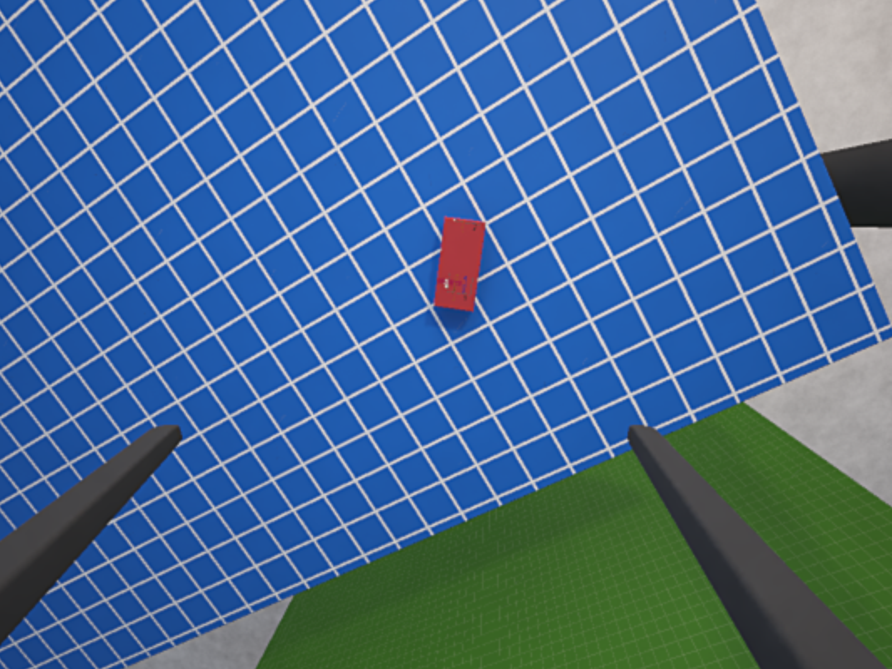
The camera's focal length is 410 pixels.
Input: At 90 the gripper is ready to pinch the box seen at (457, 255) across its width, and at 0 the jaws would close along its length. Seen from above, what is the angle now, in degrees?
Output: 83
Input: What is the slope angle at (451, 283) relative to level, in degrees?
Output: 0
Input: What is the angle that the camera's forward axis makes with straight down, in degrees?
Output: 17
